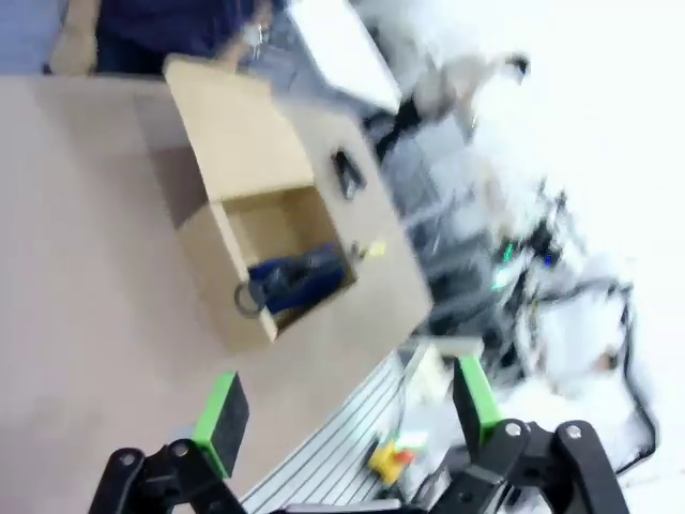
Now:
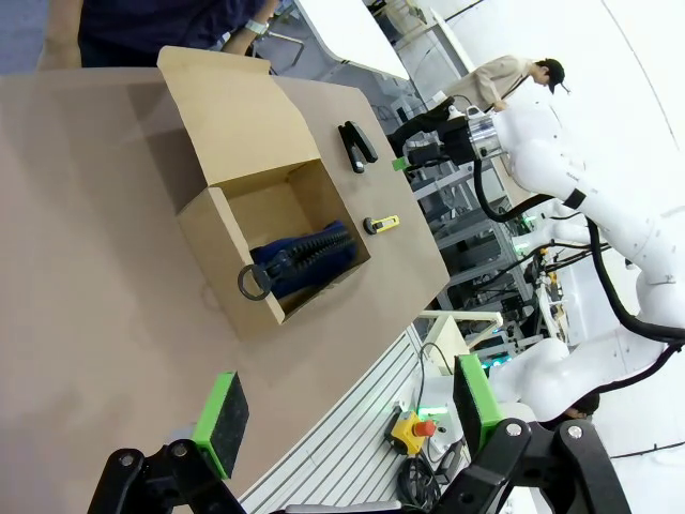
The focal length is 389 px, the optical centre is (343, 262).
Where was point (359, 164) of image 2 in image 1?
[349, 190]
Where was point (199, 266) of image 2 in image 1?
[195, 280]
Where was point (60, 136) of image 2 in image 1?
[67, 141]
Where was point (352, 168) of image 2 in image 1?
[343, 194]
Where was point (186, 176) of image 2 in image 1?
[186, 191]
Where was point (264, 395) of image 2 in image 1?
[253, 411]
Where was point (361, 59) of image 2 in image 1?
[355, 88]
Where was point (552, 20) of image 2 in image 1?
[542, 57]
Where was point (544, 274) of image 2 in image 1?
[523, 306]
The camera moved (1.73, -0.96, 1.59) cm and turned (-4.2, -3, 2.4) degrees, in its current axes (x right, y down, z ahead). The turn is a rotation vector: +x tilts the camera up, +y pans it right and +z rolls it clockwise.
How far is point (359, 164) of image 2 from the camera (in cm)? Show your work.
Match in image 1: (349, 190)
Lens distortion: small
Corrected for the turn = (349, 190) rotated by (4.2, 3, -2.4) degrees = (366, 159)
Disparity in x = 366 - 359 = 7 px, too small to triangulate
Estimated depth ≈ 84.7 cm
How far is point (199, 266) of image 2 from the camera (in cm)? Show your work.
Match in image 1: (195, 280)
Lens distortion: too large to triangulate
Estimated depth ≈ 47.7 cm
